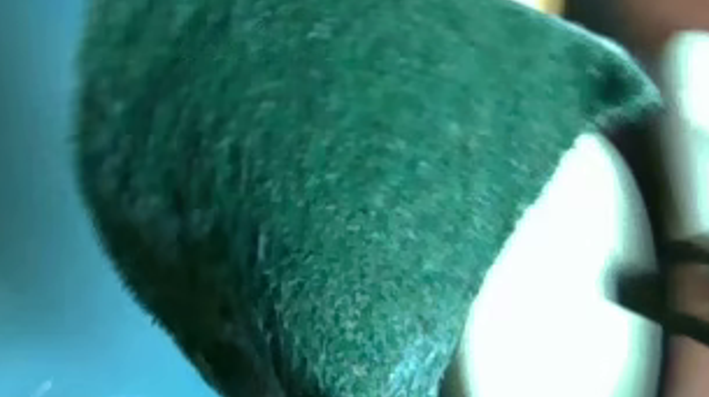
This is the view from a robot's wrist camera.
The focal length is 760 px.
**Question:** Judging by depth only, is the spot at (x=142, y=29) nearer to the viewer than the spot at (x=696, y=386)? Reply YES or NO.
**Answer:** YES

**Question:** Judging by depth only, is the spot at (x=679, y=24) nearer to the viewer than the spot at (x=126, y=114)? Reply YES or NO.
**Answer:** NO

**Question:** How far from the camera would you say the spot at (x=187, y=140) is? [inches]
**Answer:** 3.8

**Question:** How far would I have to move to get from the spot at (x=187, y=140) to the spot at (x=126, y=114) in a straight line? [inches]
**Answer:** 0.4

**Question:** depth from camera for the spot at (x=124, y=142)
[inches]
**Answer:** 3.9

**Question:** What is the true 3D distance from the spot at (x=696, y=386) to the spot at (x=124, y=142)? [inches]
**Answer:** 22.3

**Question:** Roughly how far is the spot at (x=142, y=29) from the spot at (x=679, y=24) in the actual scene? [inches]
**Answer:** 24.9

